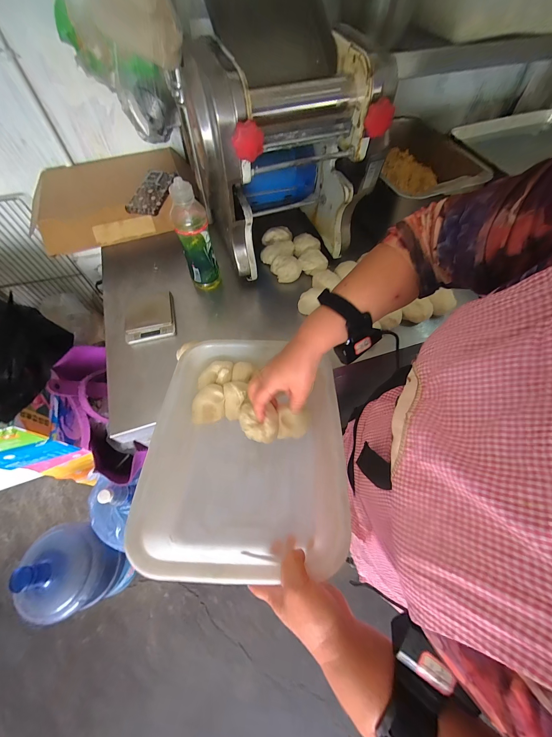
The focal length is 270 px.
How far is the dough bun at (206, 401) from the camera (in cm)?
46.9
